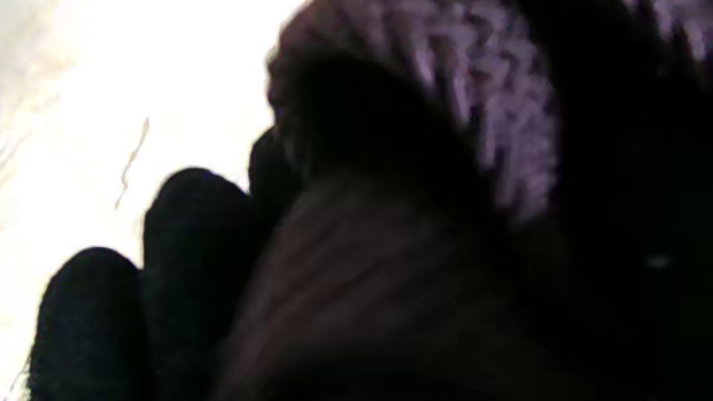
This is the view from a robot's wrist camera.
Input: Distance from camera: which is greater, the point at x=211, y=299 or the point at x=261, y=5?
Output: the point at x=261, y=5
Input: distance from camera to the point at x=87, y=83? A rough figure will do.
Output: about 25 cm
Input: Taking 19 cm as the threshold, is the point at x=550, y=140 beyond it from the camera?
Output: no
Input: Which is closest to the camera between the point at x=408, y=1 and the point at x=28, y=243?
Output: the point at x=408, y=1
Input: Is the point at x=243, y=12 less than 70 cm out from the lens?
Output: yes
